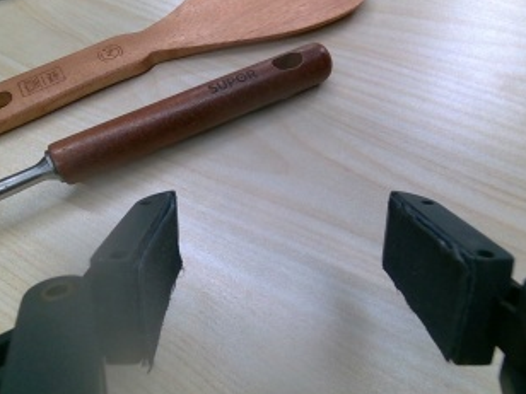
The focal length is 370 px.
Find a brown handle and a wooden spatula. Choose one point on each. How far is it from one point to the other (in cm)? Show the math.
Brown handle: pixel (216, 103), depth ≈ 15.0 cm
Wooden spatula: pixel (222, 19), depth ≈ 18.8 cm
Gap across the image ≈ 5.2 cm
Depth gap = 18.8 − 15.0 = 3.8 cm
Total distance = √(gap across the image² + depth gap²) = √(5.2² + 3.8²) = 6.4 cm
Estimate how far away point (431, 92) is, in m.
0.170
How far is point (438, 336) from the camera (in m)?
0.076
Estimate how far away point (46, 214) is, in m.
0.144
